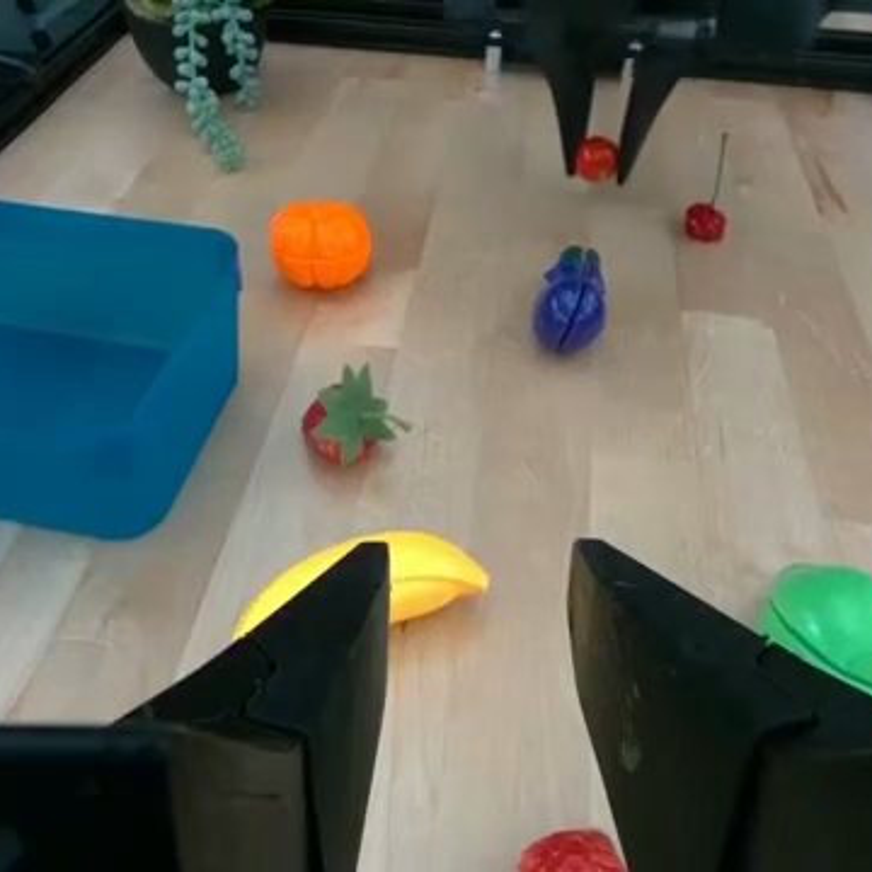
Input: If the yellow banana tows the purple eggplant behind it, which way is the pair heading in the image, right or left?
Output: left
Input: To move the purple eggplant farther from the middle of the picture, which way would it have to go, right or left?
Output: right
